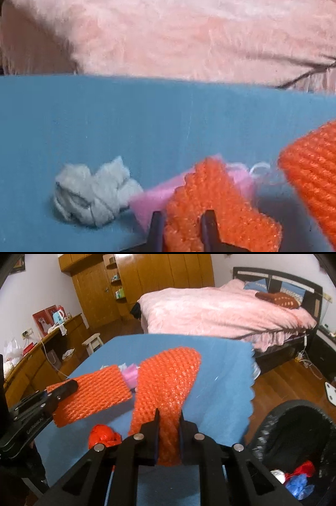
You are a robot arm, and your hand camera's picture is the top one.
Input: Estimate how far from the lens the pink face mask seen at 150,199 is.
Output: The pink face mask seen at 150,199 sits about 9.1 inches away.
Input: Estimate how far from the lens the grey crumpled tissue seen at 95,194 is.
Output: The grey crumpled tissue seen at 95,194 sits about 9.5 inches away.
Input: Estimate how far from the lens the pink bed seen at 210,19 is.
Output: The pink bed seen at 210,19 sits about 27.7 inches away.
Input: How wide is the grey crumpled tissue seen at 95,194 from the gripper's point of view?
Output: That'd be about 1.7 inches.
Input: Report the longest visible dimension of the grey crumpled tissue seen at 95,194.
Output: Looks like 2.9 inches.
